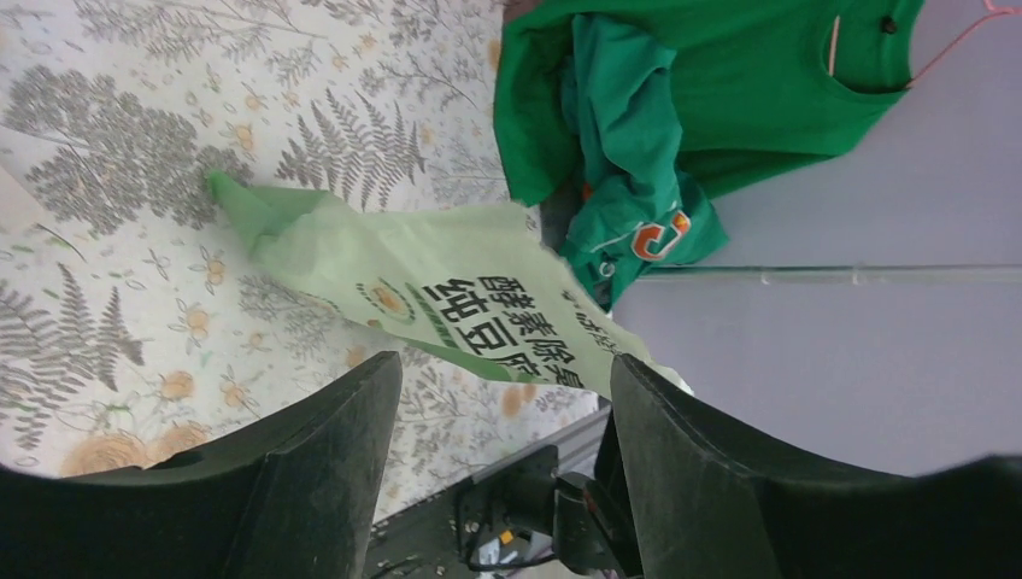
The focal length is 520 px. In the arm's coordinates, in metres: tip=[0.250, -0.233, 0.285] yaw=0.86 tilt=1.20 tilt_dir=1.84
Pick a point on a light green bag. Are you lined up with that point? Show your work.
Light green bag: pixel (445, 278)
Spot straight below the gripper: (132, 328)
Error right in the picture ≈ 0.053 m
Error up in the picture ≈ 0.027 m
Picture right, in the arm's axes = (cos(yaw), sin(yaw)) = (cos(0.86), sin(0.86)) = (0.652, 0.758)
Picture up, in the arm's axes = (-sin(yaw), cos(yaw)) = (-0.758, 0.652)
Move = error right * picture right + error up * picture up = 0.053 * (0.652, 0.758) + 0.027 * (-0.758, 0.652) = (0.014, 0.058) m
Goal = tip + move = (0.250, -0.233) + (0.014, 0.058) = (0.264, -0.175) m
Length of the move = sqrt(0.014^2 + 0.058^2) = 0.060 m
Lined up (within 0.02 m)? 0.060 >= 0.02, so no
